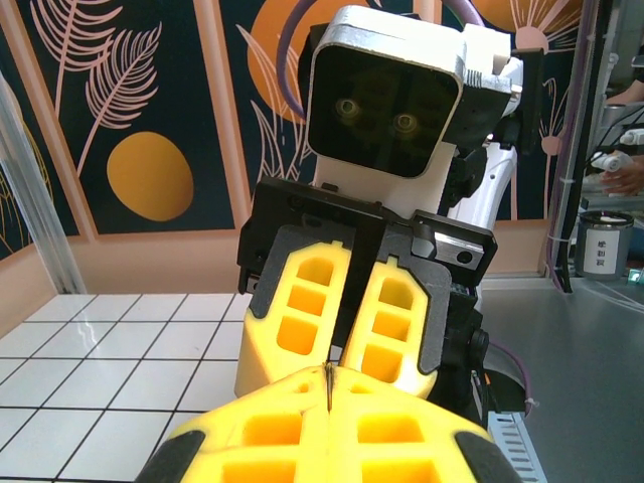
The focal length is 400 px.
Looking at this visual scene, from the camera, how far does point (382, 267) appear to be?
13.3 cm

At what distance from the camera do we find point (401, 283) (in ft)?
0.426

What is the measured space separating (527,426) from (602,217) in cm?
42.7

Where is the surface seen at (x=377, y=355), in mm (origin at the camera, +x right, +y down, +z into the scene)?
(17, 32, 115)

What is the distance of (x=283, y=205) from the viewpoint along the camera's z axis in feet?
0.501

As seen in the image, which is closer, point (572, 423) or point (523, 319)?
point (572, 423)

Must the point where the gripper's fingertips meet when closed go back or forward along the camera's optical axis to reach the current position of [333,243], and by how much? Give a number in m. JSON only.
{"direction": "forward", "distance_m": 0.045}

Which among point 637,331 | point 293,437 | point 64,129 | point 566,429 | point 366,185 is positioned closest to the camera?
point 293,437

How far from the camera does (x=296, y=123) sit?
708 millimetres

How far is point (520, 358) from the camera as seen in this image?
1.846ft

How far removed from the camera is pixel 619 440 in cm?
43.9

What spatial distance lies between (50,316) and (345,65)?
865 mm

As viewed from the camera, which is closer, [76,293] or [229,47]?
[229,47]

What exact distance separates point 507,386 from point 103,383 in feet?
1.882

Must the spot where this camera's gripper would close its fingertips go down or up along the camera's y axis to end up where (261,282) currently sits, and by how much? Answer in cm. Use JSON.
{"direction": "up", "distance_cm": 2.2}

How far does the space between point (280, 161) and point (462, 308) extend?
2.036ft

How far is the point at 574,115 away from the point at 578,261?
26.6 centimetres

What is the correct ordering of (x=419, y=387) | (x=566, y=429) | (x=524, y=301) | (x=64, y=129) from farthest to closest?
(x=64, y=129) → (x=524, y=301) → (x=566, y=429) → (x=419, y=387)

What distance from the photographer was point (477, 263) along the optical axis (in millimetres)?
160

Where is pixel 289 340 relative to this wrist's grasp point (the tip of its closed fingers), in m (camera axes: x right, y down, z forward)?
(-0.011, -0.005, 0.025)

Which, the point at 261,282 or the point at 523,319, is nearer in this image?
the point at 261,282

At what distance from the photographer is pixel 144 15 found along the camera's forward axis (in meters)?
0.658

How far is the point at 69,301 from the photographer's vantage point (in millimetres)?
816

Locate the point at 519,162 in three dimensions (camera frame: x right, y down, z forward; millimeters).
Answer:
(347, -141, 687)

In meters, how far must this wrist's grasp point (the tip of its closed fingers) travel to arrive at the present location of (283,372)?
0.017

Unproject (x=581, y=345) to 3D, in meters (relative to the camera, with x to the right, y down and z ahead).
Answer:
(0.382, 0.149, 0.577)

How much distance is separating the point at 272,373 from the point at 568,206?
0.731 m
